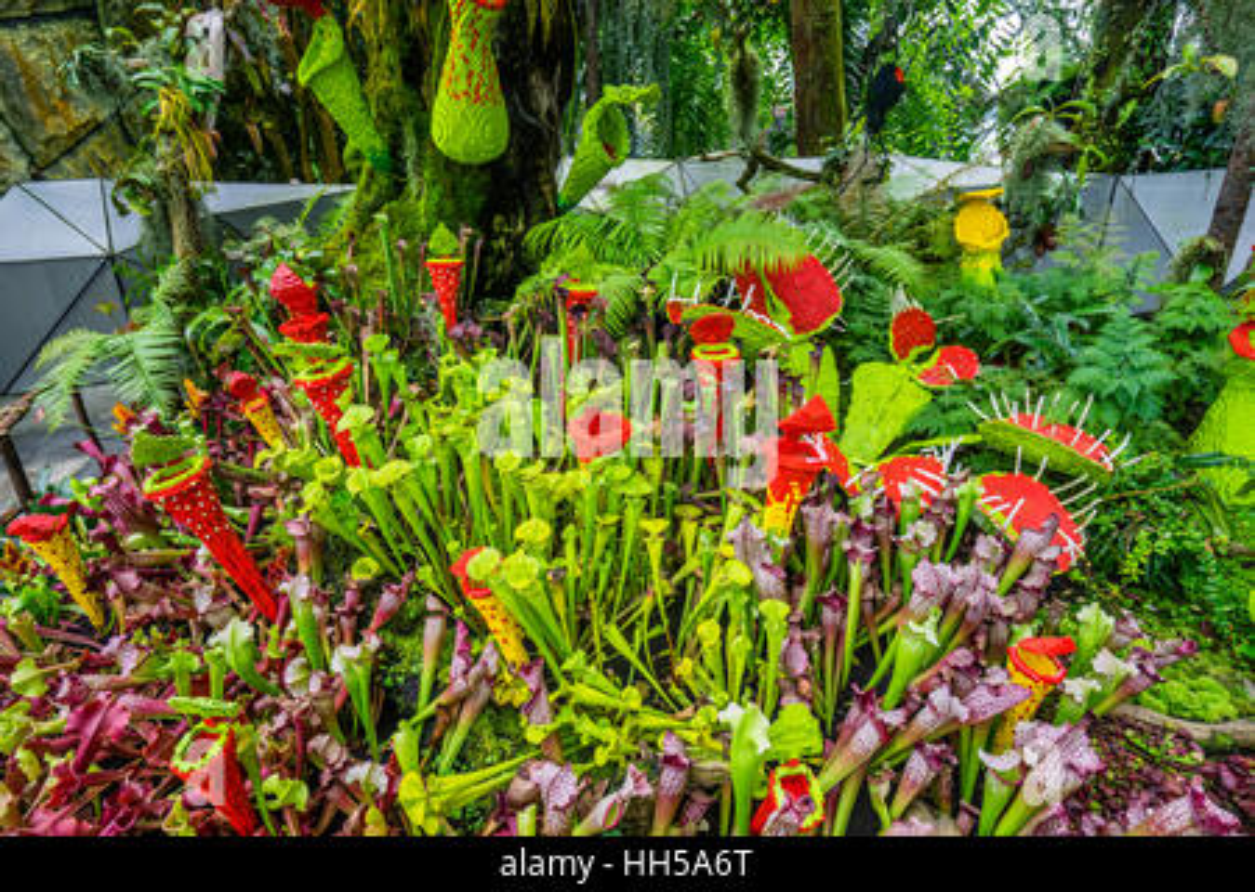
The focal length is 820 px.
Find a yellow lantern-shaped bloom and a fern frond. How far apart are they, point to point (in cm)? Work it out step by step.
Yellow lantern-shaped bloom: pixel (980, 235), depth ≈ 273.4 cm
Fern frond: pixel (748, 246), depth ≈ 251.1 cm
Offset across the image ≈ 81.1 cm
Depth offset = 273.4 - 251.1 = 22.3 cm
Distance = √(offset across the image² + depth offset²) = √(81.1² + 22.3²) = 84.1 cm
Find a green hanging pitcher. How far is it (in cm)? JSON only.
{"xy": [341, 90], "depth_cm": 283.4}
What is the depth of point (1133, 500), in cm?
204.3
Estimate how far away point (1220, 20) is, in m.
2.96
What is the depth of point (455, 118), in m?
2.64
